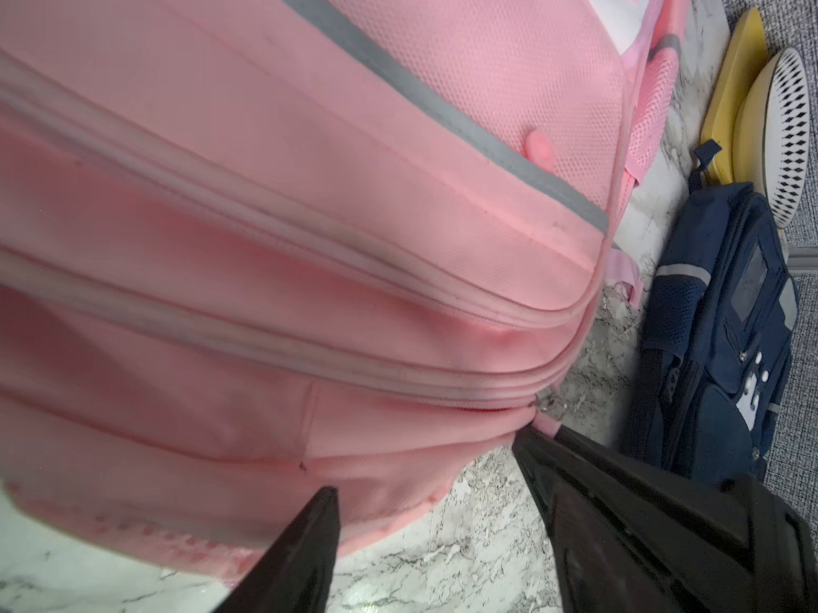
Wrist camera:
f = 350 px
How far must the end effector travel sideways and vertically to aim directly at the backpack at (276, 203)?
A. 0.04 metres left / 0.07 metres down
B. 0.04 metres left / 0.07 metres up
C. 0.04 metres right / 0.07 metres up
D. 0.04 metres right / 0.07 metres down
B. 0.04 metres left / 0.07 metres up
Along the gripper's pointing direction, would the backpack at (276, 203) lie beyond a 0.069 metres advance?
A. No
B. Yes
A. No
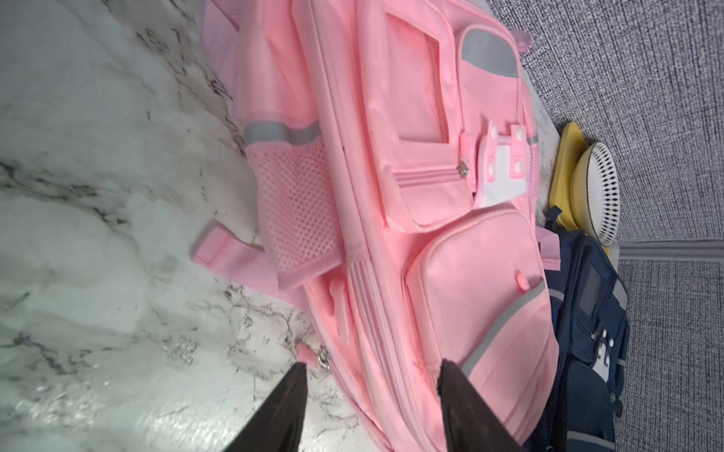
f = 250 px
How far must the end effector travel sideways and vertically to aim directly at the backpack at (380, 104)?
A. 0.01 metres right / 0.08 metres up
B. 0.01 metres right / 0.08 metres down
A. 0.01 metres right / 0.08 metres up
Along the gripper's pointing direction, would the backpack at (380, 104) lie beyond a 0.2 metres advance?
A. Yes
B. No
B. No
